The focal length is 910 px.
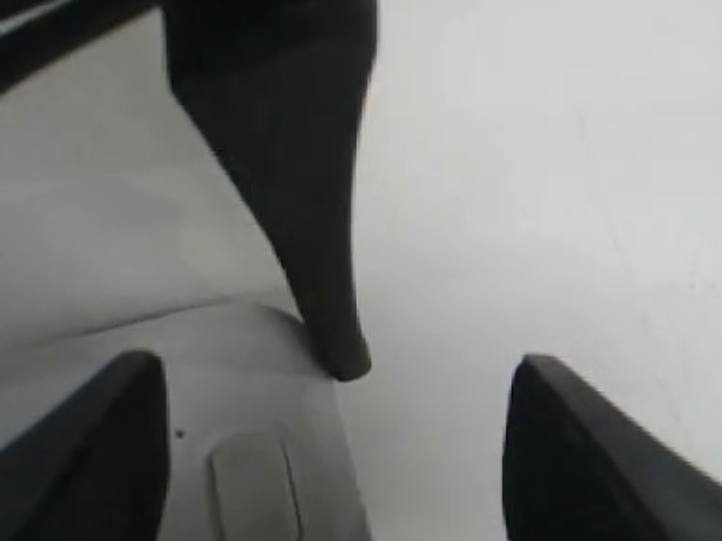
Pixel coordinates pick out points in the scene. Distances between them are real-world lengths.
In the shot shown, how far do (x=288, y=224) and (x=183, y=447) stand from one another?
49 millimetres

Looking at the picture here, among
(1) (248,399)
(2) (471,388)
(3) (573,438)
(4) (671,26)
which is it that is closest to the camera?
(3) (573,438)

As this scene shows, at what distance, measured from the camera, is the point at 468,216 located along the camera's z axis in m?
0.18

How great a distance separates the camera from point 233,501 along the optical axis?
0.459 ft

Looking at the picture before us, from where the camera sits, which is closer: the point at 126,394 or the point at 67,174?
the point at 126,394

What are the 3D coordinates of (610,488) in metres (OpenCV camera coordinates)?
(0.023, 0.020, 0.086)

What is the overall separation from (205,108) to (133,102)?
10.8 cm

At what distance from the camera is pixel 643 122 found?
7.61 inches

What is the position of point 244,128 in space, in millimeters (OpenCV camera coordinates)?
(-12, -15, 95)

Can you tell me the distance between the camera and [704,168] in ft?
0.62

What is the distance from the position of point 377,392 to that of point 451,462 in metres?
0.02

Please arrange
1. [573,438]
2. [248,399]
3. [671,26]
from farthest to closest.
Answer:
[671,26], [248,399], [573,438]

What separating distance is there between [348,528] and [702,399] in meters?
0.07

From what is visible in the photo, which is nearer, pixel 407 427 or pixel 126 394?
pixel 126 394

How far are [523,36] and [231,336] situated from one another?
97mm

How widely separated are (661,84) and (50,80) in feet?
0.43

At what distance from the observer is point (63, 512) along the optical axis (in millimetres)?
80

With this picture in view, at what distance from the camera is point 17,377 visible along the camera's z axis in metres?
0.15

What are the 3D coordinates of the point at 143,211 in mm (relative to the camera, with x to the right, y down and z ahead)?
(-44, -12, 182)

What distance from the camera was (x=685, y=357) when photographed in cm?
17.6

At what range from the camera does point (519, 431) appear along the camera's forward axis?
0.371ft

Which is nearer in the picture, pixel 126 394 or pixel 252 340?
pixel 126 394

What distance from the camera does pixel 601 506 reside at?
3.45 inches
